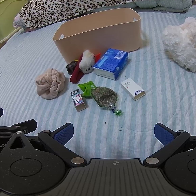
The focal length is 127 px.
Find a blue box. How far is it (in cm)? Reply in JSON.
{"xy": [111, 64], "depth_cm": 33.5}
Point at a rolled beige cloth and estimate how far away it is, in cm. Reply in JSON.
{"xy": [50, 84], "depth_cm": 32.0}
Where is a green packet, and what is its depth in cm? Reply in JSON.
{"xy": [87, 88], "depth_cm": 31.5}
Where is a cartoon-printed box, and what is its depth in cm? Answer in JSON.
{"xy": [79, 101], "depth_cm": 29.0}
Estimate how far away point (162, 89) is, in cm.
30.6
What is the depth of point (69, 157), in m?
0.060
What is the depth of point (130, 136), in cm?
25.3
